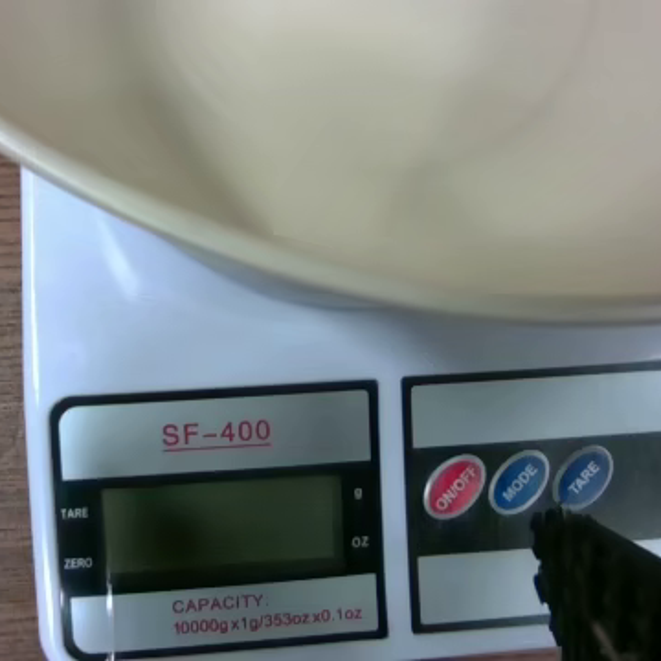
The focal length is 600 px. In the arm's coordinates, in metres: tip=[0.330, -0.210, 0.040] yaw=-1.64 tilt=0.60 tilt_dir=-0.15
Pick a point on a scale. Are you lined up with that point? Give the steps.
Scale: at (300, 458)
Where the gripper would land, going straight down: (263, 513)
Gap right in the picture ≈ 0.007 m
Gap up in the picture ≈ 0.012 m
Picture right, in the arm's axes = (cos(yaw), sin(yaw)) = (cos(-1.64), sin(-1.64)) = (-0.069, -0.998)
Picture up, in the arm's axes = (-sin(yaw), cos(yaw)) = (0.998, -0.069)
Move = gap right · picture right + gap up · picture up = 0.007 · (-0.069, -0.998) + 0.012 · (0.998, -0.069) = (0.011, -0.008) m
New position = tip + move = (0.330, -0.210) + (0.011, -0.008) = (0.341, -0.218) m
Distance to move = √(0.011² + (-0.008)²) = 0.014 m
Lined up (within 0.02 m)? 0.014 < 0.02, so yes
